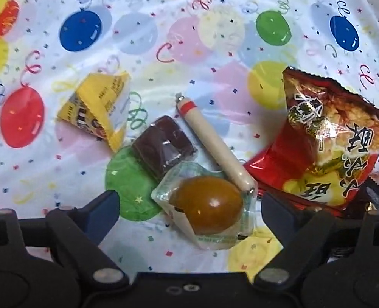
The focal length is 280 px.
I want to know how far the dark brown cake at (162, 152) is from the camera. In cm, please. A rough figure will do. about 18 cm
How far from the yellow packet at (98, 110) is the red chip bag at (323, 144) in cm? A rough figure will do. about 14 cm
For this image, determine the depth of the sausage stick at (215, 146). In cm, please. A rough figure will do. about 19 cm
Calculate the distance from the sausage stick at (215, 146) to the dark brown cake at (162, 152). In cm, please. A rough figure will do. about 4 cm
